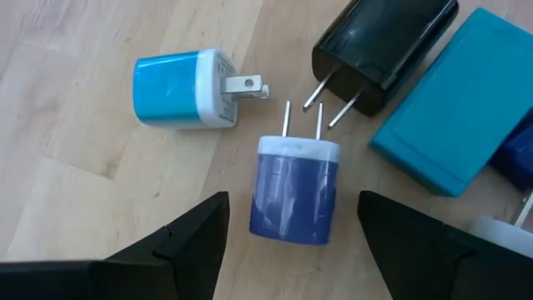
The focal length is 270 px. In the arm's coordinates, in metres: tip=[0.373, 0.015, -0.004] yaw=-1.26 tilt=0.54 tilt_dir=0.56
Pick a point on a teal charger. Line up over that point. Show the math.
Teal charger: at (441, 136)
Going straight down, the gripper lands at: (293, 199)
Error right in the picture: about 0.053 m
Error up in the picture: about 0.022 m
Picture right, in the arm's axes = (cos(yaw), sin(yaw)) = (cos(-1.26), sin(-1.26)) = (0.306, -0.952)
Picture up, in the arm's axes = (-sin(yaw), cos(yaw)) = (0.952, 0.306)
Move = error right * picture right + error up * picture up = 0.053 * (0.306, -0.952) + 0.022 * (0.952, 0.306) = (0.037, -0.044) m
Goal = tip + move = (0.373, 0.015) + (0.037, -0.044) = (0.410, -0.029) m
Distance to move = sqrt(0.037^2 + (-0.044)^2) = 0.057 m
Lined up to begin with (within 0.02 m)? 0.057 >= 0.02, so no
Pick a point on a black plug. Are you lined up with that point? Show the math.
Black plug: at (371, 49)
Going straight down, the gripper lands at: (293, 199)
Error right in the picture: about 0.028 m
Error up in the picture: about 0.049 m
Picture right, in the arm's axes = (cos(yaw), sin(yaw)) = (cos(-1.26), sin(-1.26)) = (0.306, -0.952)
Picture up, in the arm's axes = (-sin(yaw), cos(yaw)) = (0.952, 0.306)
Move = error right * picture right + error up * picture up = 0.028 * (0.306, -0.952) + 0.049 * (0.952, 0.306) = (0.055, -0.012) m
Goal = tip + move = (0.373, 0.015) + (0.055, -0.012) = (0.428, 0.003) m
Distance to move = sqrt(0.055^2 + (-0.012)^2) = 0.056 m
Lined up (within 0.02 m)? 0.056 >= 0.02, so no
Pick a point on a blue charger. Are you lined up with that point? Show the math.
Blue charger: at (189, 87)
Going straight down, the gripper lands at: (293, 199)
Error right in the picture: about -0.036 m
Error up in the picture: about 0.041 m
Picture right, in the arm's axes = (cos(yaw), sin(yaw)) = (cos(-1.26), sin(-1.26)) = (0.306, -0.952)
Picture up, in the arm's axes = (-sin(yaw), cos(yaw)) = (0.952, 0.306)
Move = error right * picture right + error up * picture up = -0.036 * (0.306, -0.952) + 0.041 * (0.952, 0.306) = (0.028, 0.047) m
Goal = tip + move = (0.373, 0.015) + (0.028, 0.047) = (0.401, 0.062) m
Distance to move = sqrt(0.028^2 + 0.047^2) = 0.055 m
Lined up (within 0.02 m)? 0.055 >= 0.02, so no
